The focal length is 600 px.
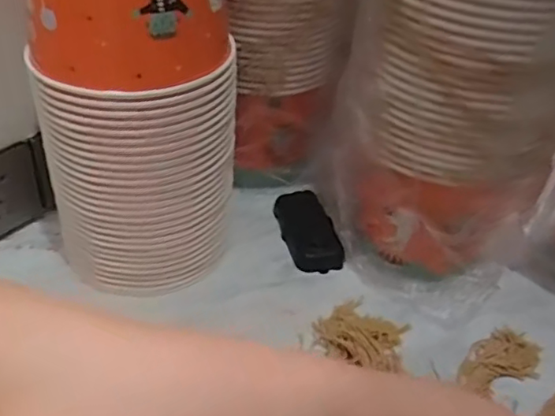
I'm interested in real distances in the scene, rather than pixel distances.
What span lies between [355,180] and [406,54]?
140 millimetres

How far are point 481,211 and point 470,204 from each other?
0.015m

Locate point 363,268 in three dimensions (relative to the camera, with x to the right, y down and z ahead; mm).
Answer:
(84, 59, 593)

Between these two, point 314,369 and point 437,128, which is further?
point 437,128

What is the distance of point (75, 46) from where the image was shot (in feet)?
1.321

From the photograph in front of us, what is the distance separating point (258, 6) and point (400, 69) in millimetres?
161

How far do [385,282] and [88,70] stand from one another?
335mm

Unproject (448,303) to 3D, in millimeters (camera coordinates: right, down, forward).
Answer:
(155, 87, 554)

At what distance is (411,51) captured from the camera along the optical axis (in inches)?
17.79

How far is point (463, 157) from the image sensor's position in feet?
1.551

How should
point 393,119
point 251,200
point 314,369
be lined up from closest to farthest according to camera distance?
point 314,369
point 393,119
point 251,200

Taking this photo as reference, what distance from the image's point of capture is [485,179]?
482 mm

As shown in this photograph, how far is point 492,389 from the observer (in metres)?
0.509

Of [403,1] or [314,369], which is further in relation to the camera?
[403,1]

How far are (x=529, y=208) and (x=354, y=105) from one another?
0.573ft

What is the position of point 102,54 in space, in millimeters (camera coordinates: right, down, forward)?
(-119, -105, 403)

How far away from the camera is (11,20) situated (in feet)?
1.617

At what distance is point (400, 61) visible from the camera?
0.465m

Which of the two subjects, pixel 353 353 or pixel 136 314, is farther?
pixel 136 314

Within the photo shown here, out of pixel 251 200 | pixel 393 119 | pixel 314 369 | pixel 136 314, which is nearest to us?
pixel 314 369

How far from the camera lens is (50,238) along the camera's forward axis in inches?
23.41

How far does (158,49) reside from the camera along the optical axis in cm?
41.2

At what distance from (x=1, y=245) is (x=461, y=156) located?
0.437m
